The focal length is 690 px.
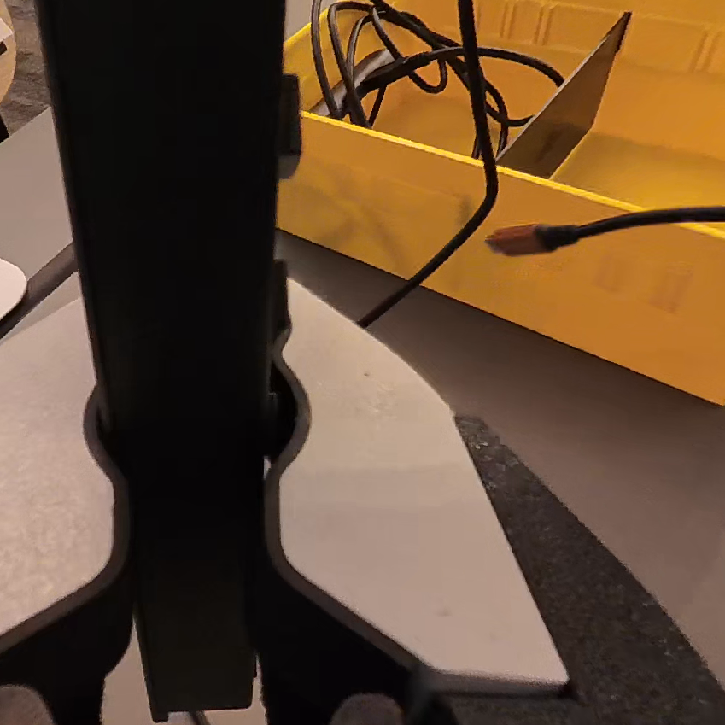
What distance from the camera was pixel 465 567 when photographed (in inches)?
3.09

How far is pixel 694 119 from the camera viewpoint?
478mm

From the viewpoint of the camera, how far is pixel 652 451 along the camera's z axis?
35.7cm

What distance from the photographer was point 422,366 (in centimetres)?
38.4

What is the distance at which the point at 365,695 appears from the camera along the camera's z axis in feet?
0.227

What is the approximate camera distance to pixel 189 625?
107 mm
